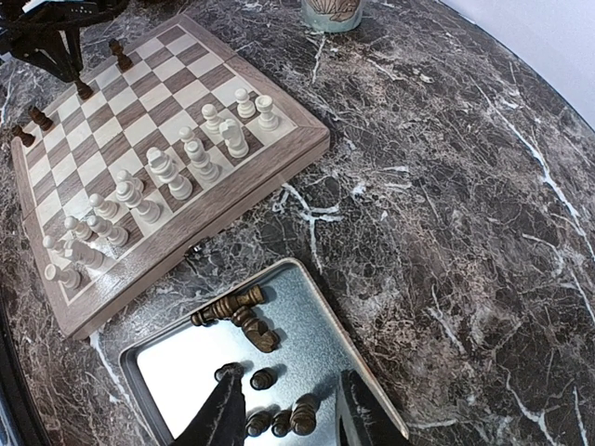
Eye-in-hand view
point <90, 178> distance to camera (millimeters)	262
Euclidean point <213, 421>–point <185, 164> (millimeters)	226
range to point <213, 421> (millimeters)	64
